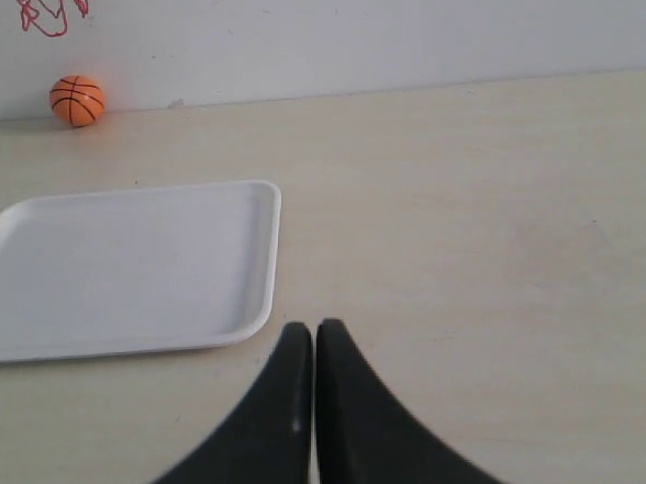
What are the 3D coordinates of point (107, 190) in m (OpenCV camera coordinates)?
(-0.212, -0.051, 0.528)

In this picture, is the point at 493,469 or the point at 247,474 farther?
the point at 493,469

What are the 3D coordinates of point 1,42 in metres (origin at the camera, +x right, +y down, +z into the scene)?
(-0.378, -0.236, 0.626)

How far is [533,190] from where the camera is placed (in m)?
0.461

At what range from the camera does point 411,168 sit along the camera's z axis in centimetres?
50.8

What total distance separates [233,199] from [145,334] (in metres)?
0.162

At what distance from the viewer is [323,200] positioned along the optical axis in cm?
47.9

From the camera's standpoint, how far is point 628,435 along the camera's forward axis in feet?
0.936

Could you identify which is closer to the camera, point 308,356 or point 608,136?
point 308,356

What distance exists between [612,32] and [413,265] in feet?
1.327

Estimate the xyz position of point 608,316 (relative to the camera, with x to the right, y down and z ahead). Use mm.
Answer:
(177, 46, 346)

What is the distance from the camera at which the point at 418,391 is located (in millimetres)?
317

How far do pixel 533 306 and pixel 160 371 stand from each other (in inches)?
9.53

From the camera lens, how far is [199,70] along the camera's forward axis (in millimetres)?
641

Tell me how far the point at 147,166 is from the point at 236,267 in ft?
0.682

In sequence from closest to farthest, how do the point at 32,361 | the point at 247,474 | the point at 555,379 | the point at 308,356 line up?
the point at 247,474 < the point at 308,356 < the point at 555,379 < the point at 32,361

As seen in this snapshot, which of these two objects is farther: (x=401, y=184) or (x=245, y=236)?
(x=401, y=184)

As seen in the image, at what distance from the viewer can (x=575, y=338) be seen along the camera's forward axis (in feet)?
1.102

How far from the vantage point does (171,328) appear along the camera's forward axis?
37.3cm

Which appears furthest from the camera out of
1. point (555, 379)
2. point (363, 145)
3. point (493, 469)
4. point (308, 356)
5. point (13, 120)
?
point (13, 120)

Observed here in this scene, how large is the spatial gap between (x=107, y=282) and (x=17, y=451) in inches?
5.41

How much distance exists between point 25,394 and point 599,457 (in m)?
0.327

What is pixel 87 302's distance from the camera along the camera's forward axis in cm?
40.2
